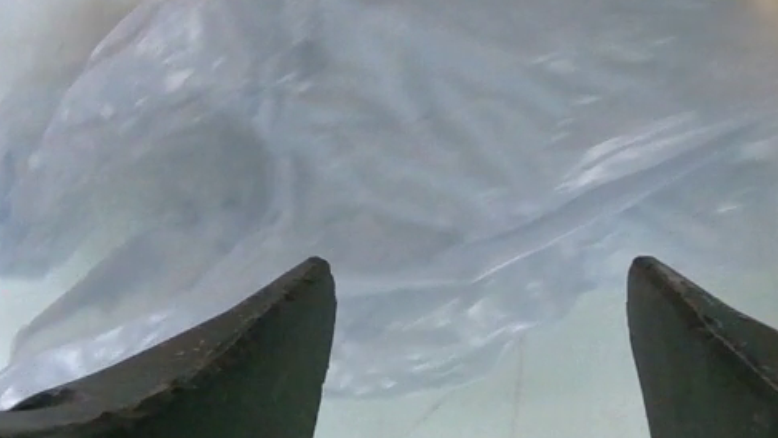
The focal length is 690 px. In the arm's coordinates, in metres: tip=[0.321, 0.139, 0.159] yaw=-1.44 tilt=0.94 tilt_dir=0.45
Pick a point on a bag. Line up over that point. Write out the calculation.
Bag: at (436, 109)
Spot straight below the gripper: (617, 221)
Gap right in the picture: about -0.082 m
Gap up in the picture: about 0.050 m
Picture right, in the arm's axes = (cos(yaw), sin(yaw)) = (cos(-1.44), sin(-1.44)) = (0.130, -0.991)
Picture up, in the arm's axes = (-sin(yaw), cos(yaw)) = (0.991, 0.130)
Move = gap right * picture right + gap up * picture up = -0.082 * (0.130, -0.991) + 0.050 * (0.991, 0.130) = (0.039, 0.088) m
New position = tip + move = (0.321, 0.139) + (0.039, 0.088) = (0.360, 0.227) m
Length of the move = sqrt(0.039^2 + 0.088^2) = 0.096 m
Lined up before the move (within 0.02 m)? 0.096 >= 0.02, so no
